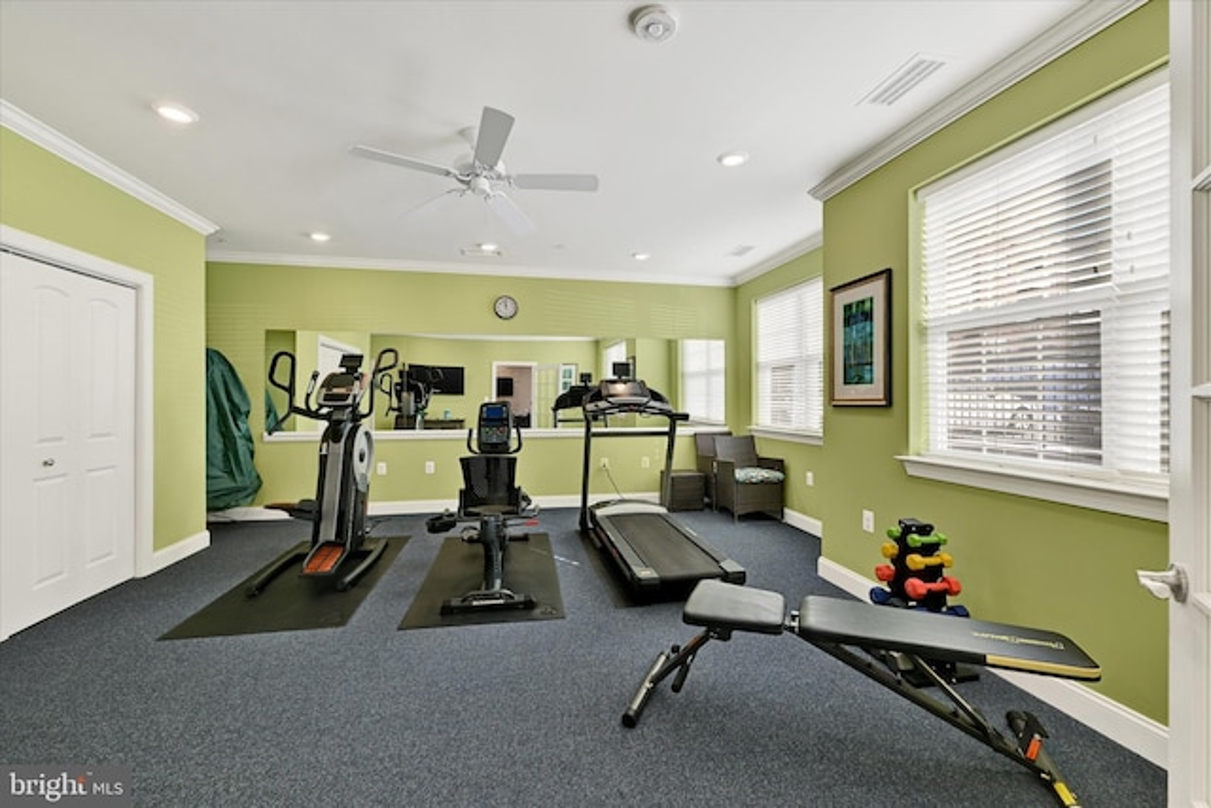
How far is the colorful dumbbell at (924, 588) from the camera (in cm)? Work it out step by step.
Endpoints: (904, 589), (961, 587)
Real size ≈ 25.2 cm
Apparent size = √((961 − 904)² + (589 − 587)²) = 57 px
Focal length ≈ 500 px
Distance = focal length × real size ÷ apparent size = 500 × 25.2 ÷ 57 = 221.1 cm
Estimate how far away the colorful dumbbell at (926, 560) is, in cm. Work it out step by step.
Endpoints: (905, 562), (952, 561)
Real size ≈ 21.3 cm
Apparent size = √((952 − 905)² + (562 − 561)²) = 47 px
Distance = focal length × real size ÷ apparent size = 500 × 21.3 ÷ 47 = 226.6 cm
